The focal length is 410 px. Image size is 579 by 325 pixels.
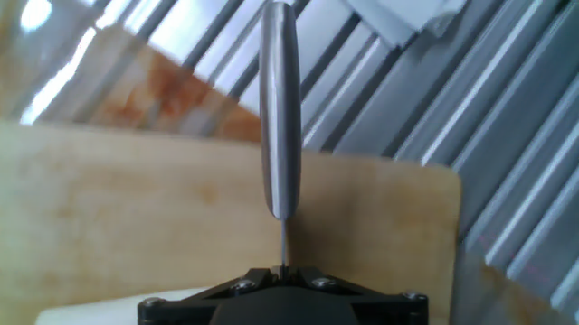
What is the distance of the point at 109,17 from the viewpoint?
30.1cm

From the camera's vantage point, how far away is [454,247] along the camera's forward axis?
283 millimetres

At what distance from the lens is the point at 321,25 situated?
0.302 m

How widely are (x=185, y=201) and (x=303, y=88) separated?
4.64 inches

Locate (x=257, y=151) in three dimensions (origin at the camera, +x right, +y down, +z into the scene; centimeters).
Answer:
(-2.4, -0.5, 28.3)

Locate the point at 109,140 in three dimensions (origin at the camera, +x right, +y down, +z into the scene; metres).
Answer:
(-0.126, -0.013, 0.283)

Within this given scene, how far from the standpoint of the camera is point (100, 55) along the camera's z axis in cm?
30.1

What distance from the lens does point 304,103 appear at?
0.301m

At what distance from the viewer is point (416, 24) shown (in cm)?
28.4

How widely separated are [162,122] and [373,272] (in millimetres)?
185

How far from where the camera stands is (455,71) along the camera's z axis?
0.302m

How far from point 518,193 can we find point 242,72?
22.2 centimetres

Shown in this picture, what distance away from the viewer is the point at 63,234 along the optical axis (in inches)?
11.11

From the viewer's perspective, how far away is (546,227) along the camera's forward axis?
0.302m

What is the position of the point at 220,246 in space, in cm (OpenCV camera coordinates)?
(-5.0, 6.0, 28.2)

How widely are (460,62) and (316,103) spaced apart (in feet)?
0.362

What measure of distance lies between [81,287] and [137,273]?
0.128 ft

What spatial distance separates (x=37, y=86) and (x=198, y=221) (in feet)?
0.514
